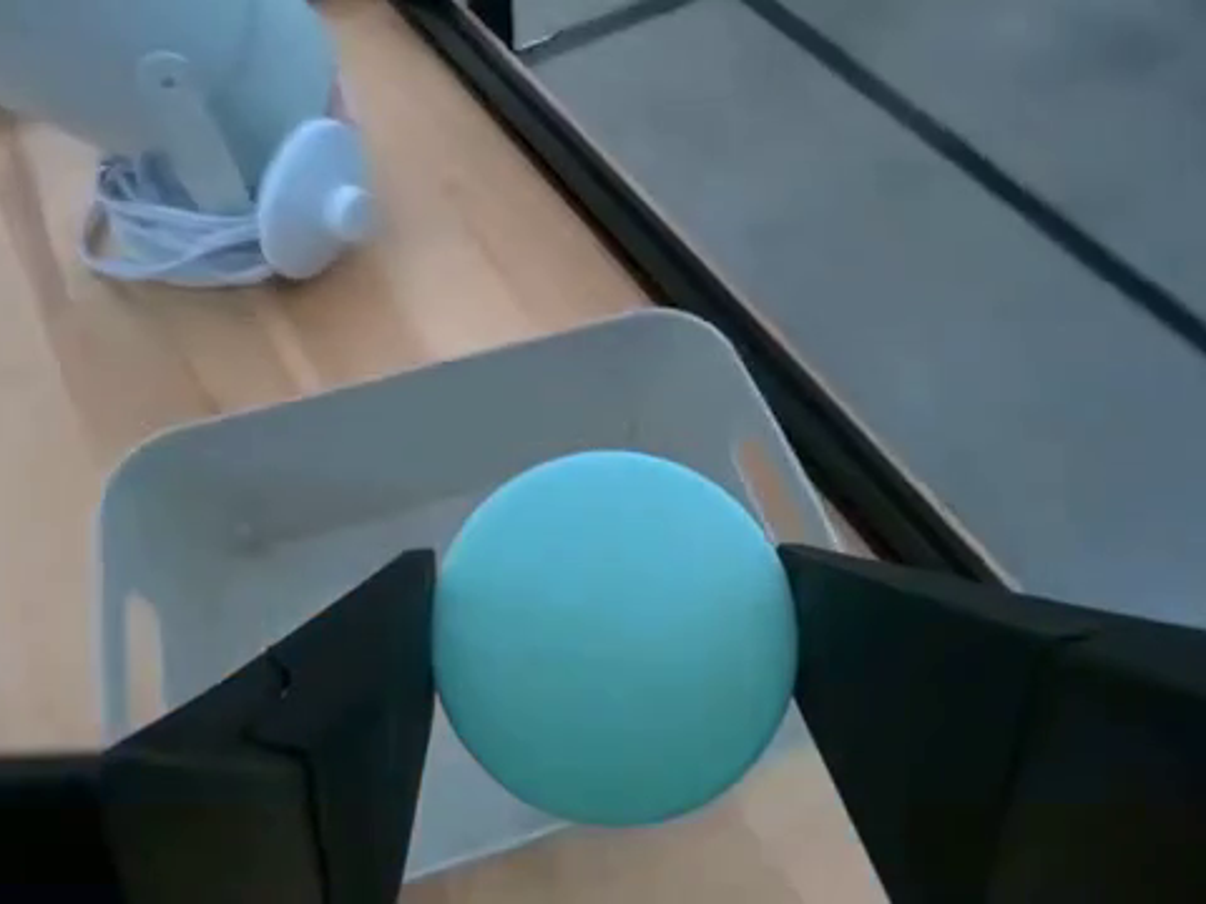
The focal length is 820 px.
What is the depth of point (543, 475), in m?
0.102
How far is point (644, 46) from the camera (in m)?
1.806
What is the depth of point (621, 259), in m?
0.383
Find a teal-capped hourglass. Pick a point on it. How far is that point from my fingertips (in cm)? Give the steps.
Where the fingertips would meet: pixel (619, 592), depth: about 10.9 cm
Teal-capped hourglass: pixel (611, 636), depth: about 9.5 cm
Forward = object depth - fingertip depth = 9.5 - 10.9 = -1.4 cm
Right of the fingertips: about -0.2 cm
Down from the fingertips: about 0.3 cm
Total distance = sqrt(forward^2 + right^2 + down^2) = sqrt((-1.4)^2 + (-0.2)^2 + 0.3^2) = 1.4 cm
